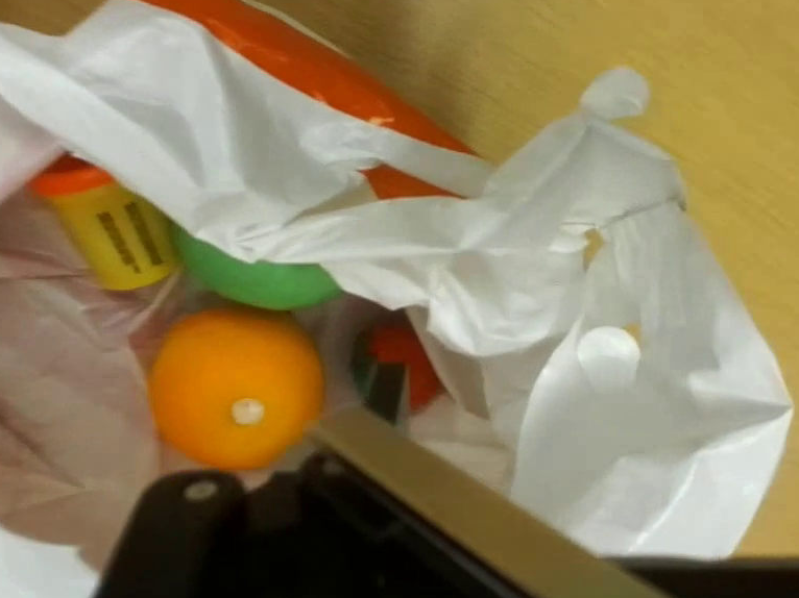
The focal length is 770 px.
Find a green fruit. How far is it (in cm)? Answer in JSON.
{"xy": [263, 284], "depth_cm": 30.0}
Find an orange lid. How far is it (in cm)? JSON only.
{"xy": [73, 175], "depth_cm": 28.1}
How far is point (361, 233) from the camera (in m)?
0.237
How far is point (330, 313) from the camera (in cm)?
37.0
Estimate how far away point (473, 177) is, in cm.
25.5
